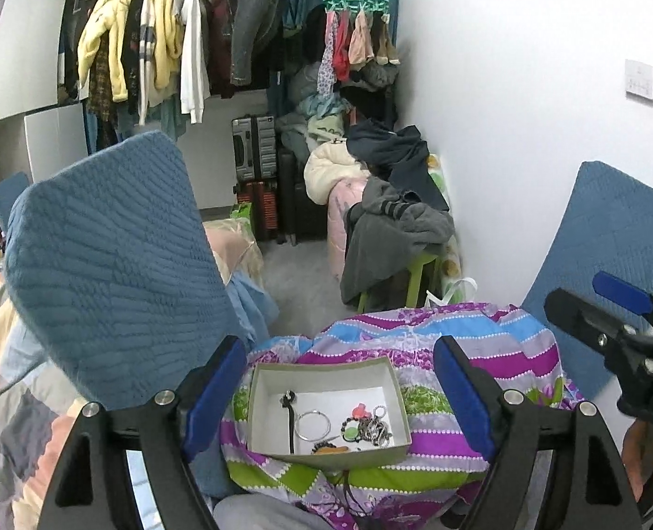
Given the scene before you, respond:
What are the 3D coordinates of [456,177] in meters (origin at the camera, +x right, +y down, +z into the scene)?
(0.552, -0.373, 1.093)

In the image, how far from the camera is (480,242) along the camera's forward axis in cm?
98.2

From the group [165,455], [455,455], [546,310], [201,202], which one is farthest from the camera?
[201,202]

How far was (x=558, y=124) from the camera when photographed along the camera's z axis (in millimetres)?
504

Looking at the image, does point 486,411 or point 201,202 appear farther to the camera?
point 201,202

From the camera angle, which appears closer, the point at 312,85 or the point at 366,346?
the point at 366,346

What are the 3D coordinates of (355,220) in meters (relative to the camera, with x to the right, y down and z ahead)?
(0.118, -0.181, 1.161)

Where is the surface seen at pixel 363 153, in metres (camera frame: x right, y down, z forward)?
(0.169, -0.514, 1.244)

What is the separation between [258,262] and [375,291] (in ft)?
1.721

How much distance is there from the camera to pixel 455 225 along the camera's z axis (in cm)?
115.9

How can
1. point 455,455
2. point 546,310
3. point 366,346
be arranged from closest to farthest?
1. point 546,310
2. point 455,455
3. point 366,346

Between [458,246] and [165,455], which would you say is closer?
[165,455]

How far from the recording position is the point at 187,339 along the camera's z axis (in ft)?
1.140

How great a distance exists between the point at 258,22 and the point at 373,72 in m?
0.706

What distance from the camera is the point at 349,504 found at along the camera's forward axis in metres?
0.354

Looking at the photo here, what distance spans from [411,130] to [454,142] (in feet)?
1.011

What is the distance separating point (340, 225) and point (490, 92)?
0.901 meters

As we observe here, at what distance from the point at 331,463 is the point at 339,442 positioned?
8.9 centimetres

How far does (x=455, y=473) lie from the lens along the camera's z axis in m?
0.376

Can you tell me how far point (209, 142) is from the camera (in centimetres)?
203.6

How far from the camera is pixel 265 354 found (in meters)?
0.532

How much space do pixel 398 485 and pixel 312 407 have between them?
23.1 centimetres

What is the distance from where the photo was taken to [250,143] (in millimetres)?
1573
